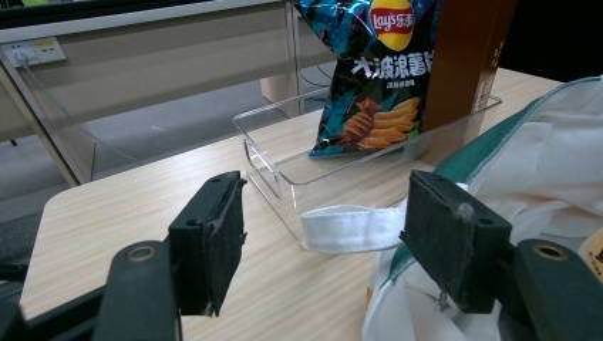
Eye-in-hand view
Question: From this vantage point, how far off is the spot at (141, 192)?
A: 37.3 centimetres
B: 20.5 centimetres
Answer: A

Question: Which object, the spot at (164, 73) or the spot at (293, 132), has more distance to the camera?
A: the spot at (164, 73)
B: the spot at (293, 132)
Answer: A

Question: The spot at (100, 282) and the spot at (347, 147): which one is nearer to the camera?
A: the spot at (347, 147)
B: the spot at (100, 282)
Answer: B

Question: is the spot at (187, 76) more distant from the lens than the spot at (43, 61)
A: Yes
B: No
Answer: A

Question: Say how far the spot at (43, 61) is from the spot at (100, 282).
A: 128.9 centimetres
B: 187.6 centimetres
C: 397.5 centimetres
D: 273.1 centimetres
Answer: A

